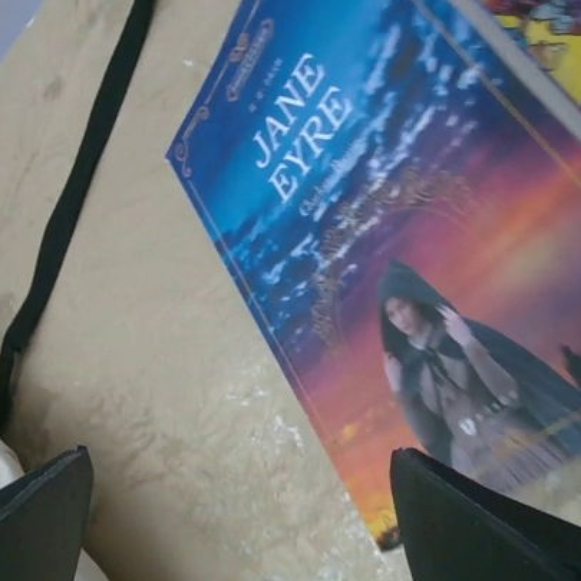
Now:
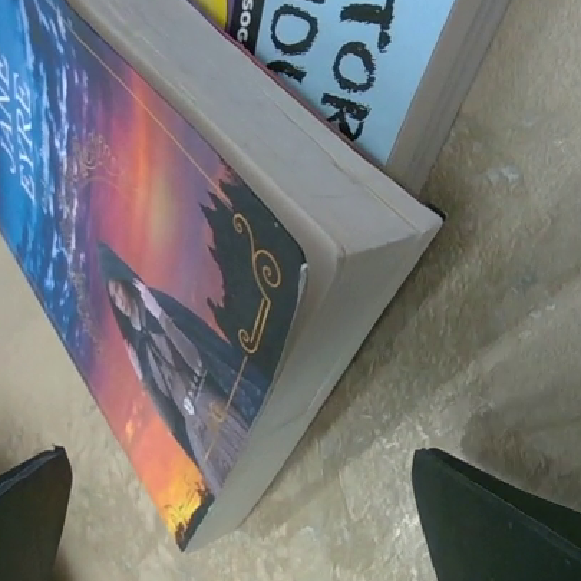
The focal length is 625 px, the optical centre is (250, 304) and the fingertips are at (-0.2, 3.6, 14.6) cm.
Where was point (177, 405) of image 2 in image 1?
[448, 423]
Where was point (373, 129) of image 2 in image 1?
out of view
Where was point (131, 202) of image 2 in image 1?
[480, 243]
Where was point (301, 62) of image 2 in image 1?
out of view
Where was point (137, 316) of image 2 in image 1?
[424, 337]
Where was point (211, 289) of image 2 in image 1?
[577, 339]
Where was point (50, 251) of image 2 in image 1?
[290, 250]
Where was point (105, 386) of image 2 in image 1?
[324, 387]
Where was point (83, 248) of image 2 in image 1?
[360, 261]
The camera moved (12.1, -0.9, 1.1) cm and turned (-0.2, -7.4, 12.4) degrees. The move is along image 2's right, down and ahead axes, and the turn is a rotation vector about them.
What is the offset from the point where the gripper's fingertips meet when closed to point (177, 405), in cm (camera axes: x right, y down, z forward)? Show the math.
Match in image 1: (448, 423)
Lens distortion: small
Corrected for the turn = (448, 423) rotated by (0.2, 7.4, -12.4) degrees = (563, 370)
Disparity in x = 563 - 177 = 386 px
Pixels from centre = 563 - 250 = 313 px
Depth = (focal length * move right - pixels from centre * move ahead) / disparity = (625 * 12.1 - 313 * 1.1) / 386 = (7562.5 - 344.3) / 386 = 7218.2 / 386 = 18.7 cm
Right of the camera = (x - centre x) * depth / focal length = (177 - 250) * 18.7 / 625 = -2.2 cm
Down from the camera = (y - centre y) * depth / focal length = (405 - 304) * 18.7 / 625 = 3.0 cm
From the fingertips = (right, down, depth) - fingertips = (-2.2, 3.0, 18.7) - (-0.2, 3.6, 14.6) = (-2.0, -0.6, 4.1) cm
Between the fingers? no
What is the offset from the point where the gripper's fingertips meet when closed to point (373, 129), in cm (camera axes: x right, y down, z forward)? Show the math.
Match in image 1: out of view, so can't triangulate
Estimated depth: about 14.1 cm
Right of the camera = (x - centre x) * depth / focal length = (373 - 250) * 14.1 / 625 = 2.8 cm
Down from the camera = (y - centre y) * depth / focal length = (129 - 304) * 14.1 / 625 = -3.9 cm
From the fingertips = (right, down, depth) - fingertips = (2.8, -3.9, 14.1) - (-0.2, 3.6, 14.6) = (3.0, -7.5, -0.5) cm
Between the fingers? no
